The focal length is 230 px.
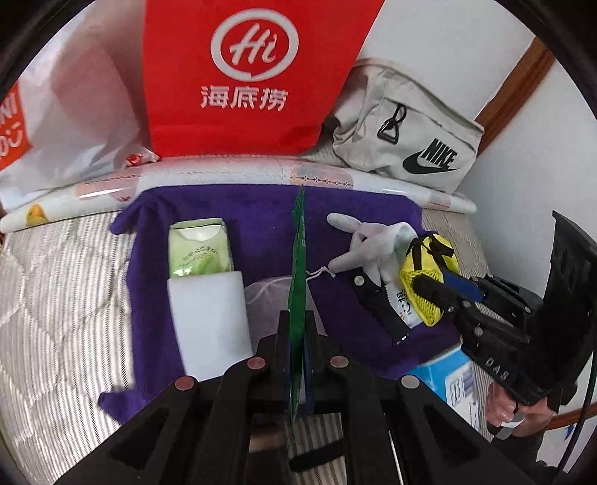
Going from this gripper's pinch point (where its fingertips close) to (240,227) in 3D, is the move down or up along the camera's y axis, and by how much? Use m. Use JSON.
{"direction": "up", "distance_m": 0.068}

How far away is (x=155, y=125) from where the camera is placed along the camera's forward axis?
19.8 cm

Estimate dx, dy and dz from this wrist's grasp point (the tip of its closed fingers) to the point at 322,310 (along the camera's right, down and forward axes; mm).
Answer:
(27, 15, 86)

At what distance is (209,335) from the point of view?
13.4cm

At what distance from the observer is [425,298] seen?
0.163m

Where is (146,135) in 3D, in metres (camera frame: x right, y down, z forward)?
(-0.189, -0.158, 0.215)

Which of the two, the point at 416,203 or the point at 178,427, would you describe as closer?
the point at 178,427

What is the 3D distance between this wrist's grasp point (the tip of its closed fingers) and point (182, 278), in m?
0.073

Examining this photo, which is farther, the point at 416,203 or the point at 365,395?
the point at 416,203

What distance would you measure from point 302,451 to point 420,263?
200 millimetres

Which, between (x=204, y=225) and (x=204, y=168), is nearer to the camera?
(x=204, y=225)

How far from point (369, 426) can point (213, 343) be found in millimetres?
113

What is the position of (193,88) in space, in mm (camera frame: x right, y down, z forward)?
(-106, -179, 173)

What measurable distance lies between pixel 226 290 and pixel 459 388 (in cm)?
24.3

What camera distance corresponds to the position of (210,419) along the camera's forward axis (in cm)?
5.1

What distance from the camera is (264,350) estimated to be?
89mm

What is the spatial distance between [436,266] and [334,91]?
8.80 inches

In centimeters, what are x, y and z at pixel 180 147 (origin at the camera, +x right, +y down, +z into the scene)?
(-14.5, -14.1, 23.8)

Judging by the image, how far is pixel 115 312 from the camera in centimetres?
16.0

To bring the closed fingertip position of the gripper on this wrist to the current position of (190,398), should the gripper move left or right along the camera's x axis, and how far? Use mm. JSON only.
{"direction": "left", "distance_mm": 34}

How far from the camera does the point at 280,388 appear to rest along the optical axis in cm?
7.0

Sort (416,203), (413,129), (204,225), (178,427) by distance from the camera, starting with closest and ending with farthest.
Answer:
(178,427) < (204,225) < (413,129) < (416,203)

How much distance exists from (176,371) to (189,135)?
0.252 meters

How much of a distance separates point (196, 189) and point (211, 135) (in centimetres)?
9.1

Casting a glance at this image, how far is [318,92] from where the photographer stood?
21.4 cm

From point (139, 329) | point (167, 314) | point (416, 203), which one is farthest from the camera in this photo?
point (416, 203)

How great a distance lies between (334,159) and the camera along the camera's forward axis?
341 mm
